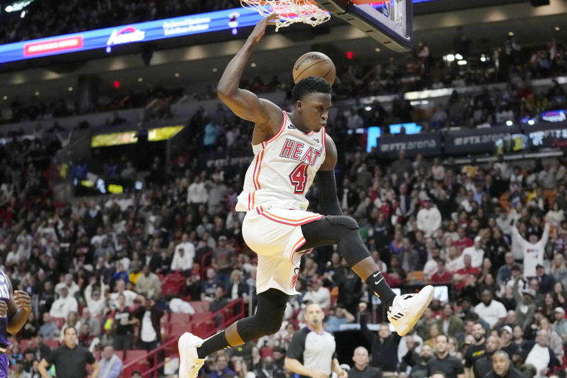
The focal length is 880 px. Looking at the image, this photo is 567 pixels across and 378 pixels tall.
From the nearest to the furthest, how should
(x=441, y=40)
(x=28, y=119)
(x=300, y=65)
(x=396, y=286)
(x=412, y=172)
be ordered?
(x=300, y=65), (x=396, y=286), (x=412, y=172), (x=441, y=40), (x=28, y=119)

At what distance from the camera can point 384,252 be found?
705 inches

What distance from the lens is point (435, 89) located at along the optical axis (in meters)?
26.2

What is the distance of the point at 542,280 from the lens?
14.9m

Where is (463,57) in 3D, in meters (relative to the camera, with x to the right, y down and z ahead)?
(5.63, -4.13, 27.60)

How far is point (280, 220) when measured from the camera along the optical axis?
20.7 ft

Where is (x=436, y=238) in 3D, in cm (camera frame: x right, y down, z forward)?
(311, 100, 1789)

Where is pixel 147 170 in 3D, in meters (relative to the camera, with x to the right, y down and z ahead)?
(-4.98, -0.69, 32.36)

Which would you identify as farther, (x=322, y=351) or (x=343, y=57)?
(x=343, y=57)

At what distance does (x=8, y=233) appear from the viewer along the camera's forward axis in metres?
26.6

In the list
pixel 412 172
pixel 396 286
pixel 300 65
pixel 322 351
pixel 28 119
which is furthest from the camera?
pixel 28 119

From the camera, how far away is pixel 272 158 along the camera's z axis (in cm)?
648

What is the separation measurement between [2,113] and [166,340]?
2351 cm

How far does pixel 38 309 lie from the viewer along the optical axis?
69.8 ft

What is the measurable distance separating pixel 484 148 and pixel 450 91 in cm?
368

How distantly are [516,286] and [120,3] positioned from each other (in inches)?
837

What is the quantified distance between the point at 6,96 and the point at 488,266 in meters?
27.1

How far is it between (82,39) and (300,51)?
733 centimetres

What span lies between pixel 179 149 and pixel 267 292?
24.2 meters

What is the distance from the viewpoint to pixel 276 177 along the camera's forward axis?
6.52 m

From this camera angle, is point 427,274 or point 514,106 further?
point 514,106

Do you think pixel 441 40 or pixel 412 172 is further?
pixel 441 40

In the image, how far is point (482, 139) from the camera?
2279 cm
